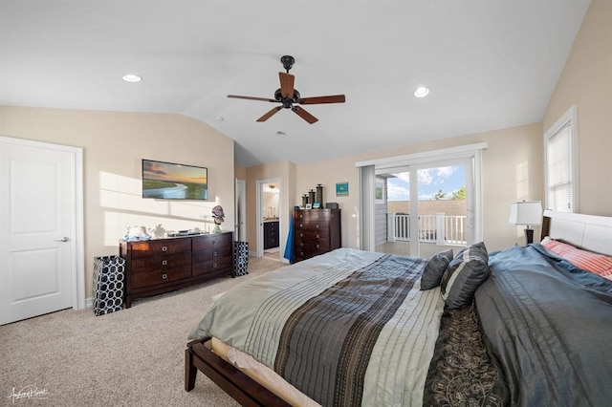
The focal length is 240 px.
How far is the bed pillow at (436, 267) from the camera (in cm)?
165.2
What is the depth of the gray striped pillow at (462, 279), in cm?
135.5
